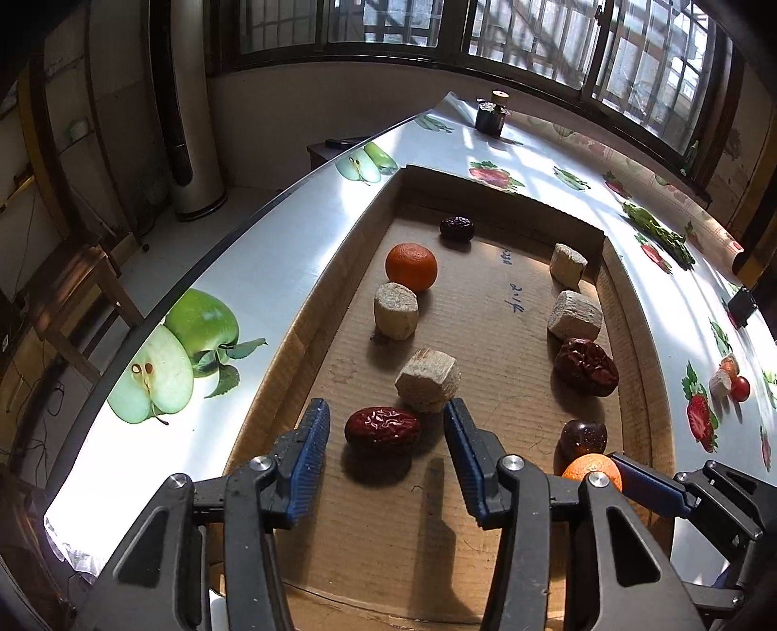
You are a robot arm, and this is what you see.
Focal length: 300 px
If the tan chunk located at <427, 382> and the dark fruit located at <581, 437> are sorted by x with reverse=True, which ends up last, the dark fruit located at <581, 437> or the tan chunk? Answer in JSON.
Answer:
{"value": "the tan chunk"}
For someone standing in front of the camera and facing it, is the dark fruit located at <581, 437> to their right or left? Answer in JSON.
Answer:
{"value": "left"}
